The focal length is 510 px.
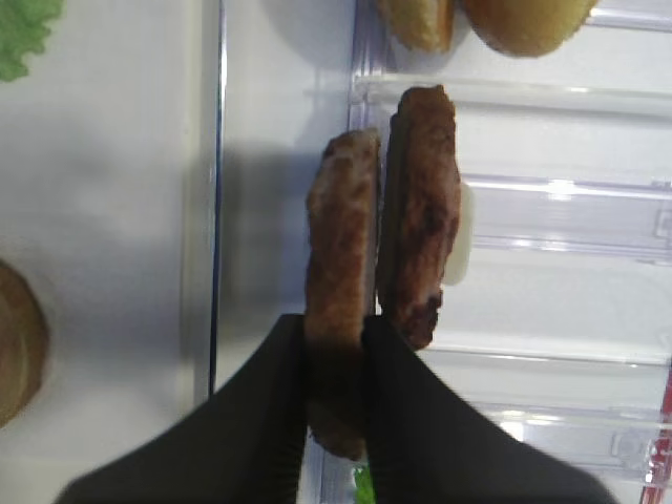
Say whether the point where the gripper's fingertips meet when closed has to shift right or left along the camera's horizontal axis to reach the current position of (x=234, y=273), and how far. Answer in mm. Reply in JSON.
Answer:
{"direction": "left", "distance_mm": 49}

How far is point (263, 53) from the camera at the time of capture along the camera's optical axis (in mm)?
222

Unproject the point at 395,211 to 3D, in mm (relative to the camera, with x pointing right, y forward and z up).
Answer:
(17, 153, 7)

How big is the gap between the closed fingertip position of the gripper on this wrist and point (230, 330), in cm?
13.7

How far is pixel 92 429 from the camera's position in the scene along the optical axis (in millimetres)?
255

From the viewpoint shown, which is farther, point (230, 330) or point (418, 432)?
point (230, 330)

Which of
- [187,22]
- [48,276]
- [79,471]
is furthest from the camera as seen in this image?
[79,471]

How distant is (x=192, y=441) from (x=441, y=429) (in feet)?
0.109

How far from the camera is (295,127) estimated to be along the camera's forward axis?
22.8cm

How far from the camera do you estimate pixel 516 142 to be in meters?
0.230

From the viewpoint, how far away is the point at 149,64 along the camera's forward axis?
0.220m

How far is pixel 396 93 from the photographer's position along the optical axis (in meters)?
0.226

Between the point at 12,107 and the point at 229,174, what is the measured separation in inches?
3.77

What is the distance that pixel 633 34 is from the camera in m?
0.221

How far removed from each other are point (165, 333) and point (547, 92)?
20.6cm

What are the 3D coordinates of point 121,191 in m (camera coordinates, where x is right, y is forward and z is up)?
(-0.097, 0.231, 0.020)

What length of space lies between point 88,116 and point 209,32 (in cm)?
6.4

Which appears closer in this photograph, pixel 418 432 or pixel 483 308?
pixel 418 432

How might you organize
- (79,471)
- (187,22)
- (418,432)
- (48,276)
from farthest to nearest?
1. (79,471)
2. (48,276)
3. (187,22)
4. (418,432)

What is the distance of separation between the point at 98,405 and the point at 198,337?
6.1cm

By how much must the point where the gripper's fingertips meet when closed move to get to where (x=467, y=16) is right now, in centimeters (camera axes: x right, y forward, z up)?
(4.4, 5.1, 9.9)

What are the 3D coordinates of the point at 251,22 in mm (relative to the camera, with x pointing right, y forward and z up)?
(-37, 219, 91)

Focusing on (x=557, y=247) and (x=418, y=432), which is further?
(x=557, y=247)

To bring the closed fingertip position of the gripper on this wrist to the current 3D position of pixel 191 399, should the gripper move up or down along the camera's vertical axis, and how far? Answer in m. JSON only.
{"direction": "down", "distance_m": 0.055}

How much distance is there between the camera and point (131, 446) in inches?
10.14

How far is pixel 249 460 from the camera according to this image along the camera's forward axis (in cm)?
6.1

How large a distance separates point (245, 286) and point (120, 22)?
4.94 inches
